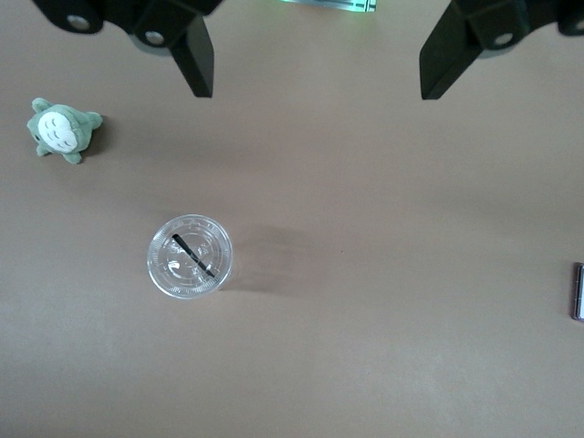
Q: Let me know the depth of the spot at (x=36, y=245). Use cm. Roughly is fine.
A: 55
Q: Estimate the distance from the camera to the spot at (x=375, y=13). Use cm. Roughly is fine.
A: 67
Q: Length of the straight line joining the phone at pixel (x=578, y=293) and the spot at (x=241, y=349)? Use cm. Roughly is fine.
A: 51
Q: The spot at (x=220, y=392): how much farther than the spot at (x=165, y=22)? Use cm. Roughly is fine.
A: 40
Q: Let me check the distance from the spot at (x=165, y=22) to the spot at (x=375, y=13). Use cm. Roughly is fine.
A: 69
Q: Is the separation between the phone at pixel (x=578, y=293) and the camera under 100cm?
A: yes
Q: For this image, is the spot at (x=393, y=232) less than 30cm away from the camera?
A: no
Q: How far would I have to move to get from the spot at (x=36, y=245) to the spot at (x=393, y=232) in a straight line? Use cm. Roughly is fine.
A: 56
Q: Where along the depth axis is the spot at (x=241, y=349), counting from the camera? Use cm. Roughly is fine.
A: 51
